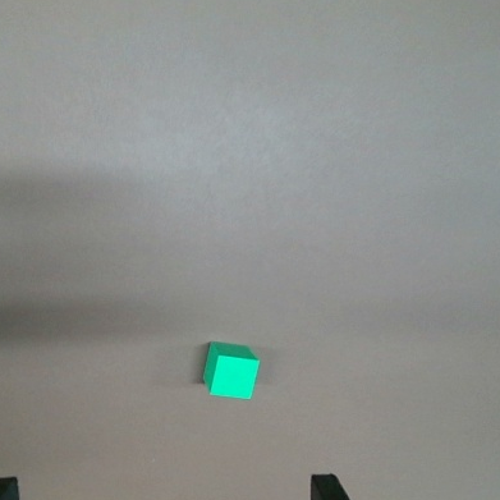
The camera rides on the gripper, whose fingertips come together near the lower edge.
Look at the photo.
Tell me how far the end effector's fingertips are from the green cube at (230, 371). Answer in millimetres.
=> Close to 239 mm.
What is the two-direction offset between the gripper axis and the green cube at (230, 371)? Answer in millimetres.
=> Go 39 mm right and 23 mm down.
